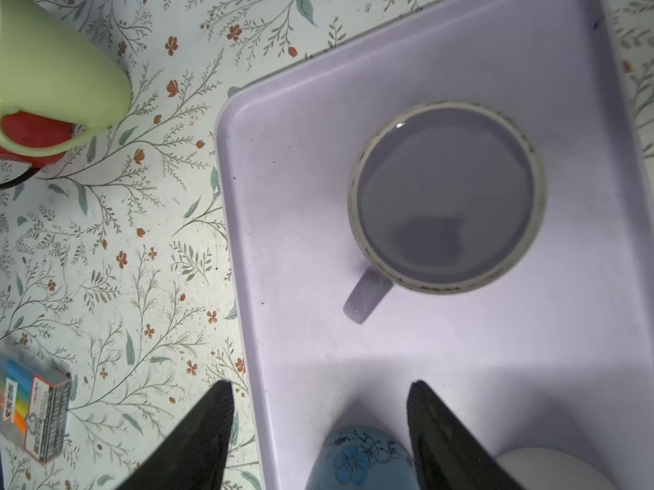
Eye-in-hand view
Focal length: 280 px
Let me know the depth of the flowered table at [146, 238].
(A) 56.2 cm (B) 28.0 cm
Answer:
(B)
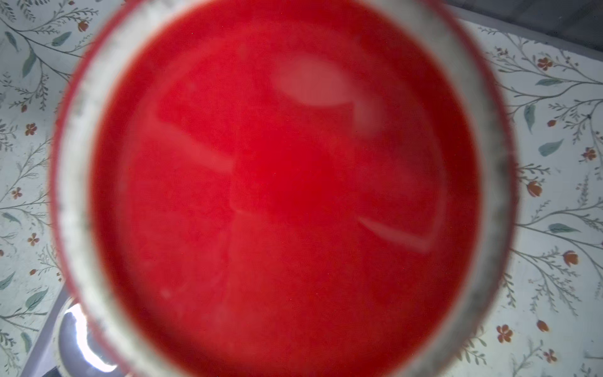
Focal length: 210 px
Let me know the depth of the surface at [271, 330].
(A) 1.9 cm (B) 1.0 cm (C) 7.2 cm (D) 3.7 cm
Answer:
(C)
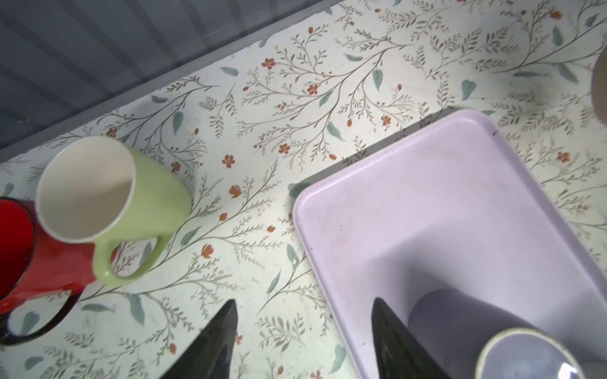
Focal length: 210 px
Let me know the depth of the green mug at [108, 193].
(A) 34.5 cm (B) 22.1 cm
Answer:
(B)
